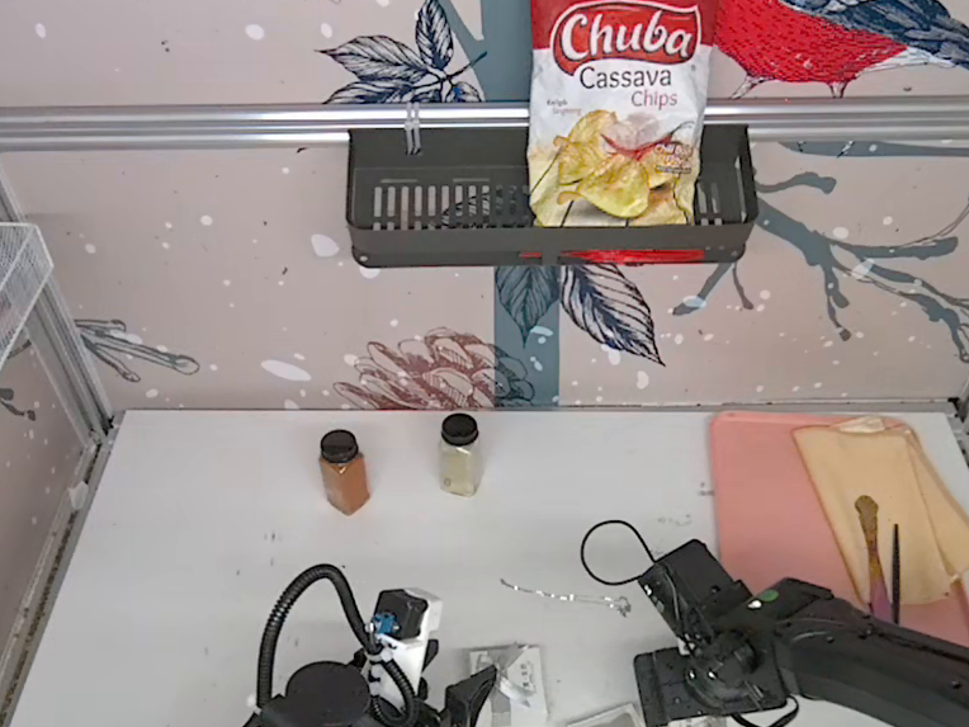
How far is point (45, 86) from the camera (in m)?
0.924
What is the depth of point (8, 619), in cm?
108.2
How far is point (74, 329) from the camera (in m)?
1.166
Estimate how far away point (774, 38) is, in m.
0.909
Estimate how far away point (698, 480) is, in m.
1.158
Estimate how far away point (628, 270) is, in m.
1.127
